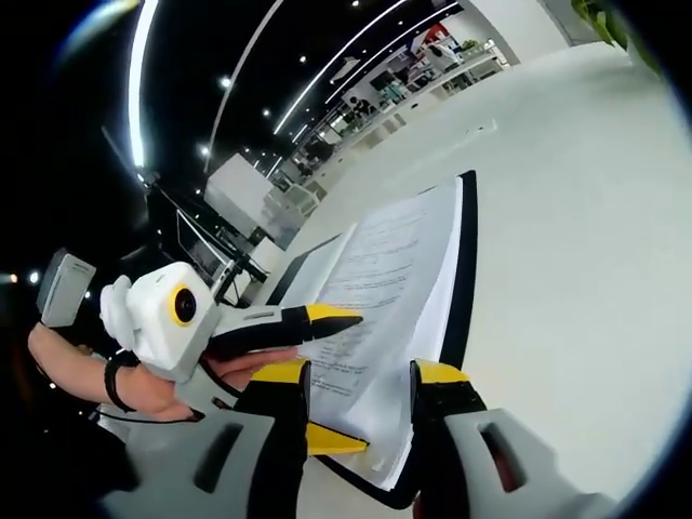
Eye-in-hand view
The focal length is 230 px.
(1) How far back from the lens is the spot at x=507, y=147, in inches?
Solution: 8.1 inches
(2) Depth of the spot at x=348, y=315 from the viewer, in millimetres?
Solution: 193 millimetres
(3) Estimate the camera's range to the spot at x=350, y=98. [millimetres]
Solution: 4386 millimetres
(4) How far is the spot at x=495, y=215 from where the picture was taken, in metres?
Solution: 0.165 metres
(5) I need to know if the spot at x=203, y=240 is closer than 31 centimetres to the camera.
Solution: no
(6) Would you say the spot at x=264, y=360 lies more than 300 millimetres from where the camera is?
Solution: no
